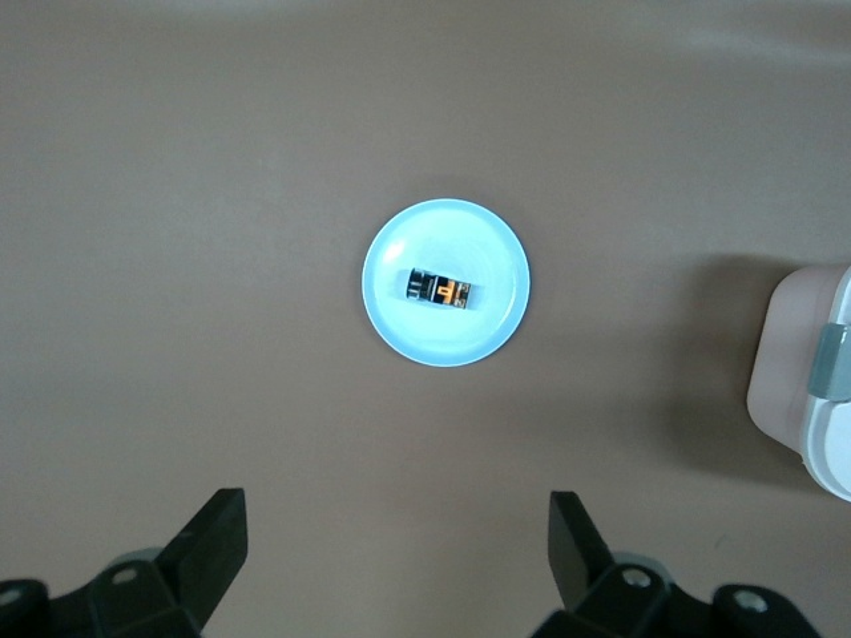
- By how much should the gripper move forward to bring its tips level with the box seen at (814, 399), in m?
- around 0.275 meters
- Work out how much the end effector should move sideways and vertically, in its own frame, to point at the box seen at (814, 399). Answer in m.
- 0.342 meters right; 0.026 meters down
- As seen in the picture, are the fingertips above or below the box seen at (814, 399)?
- below
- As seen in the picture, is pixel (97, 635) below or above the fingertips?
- below
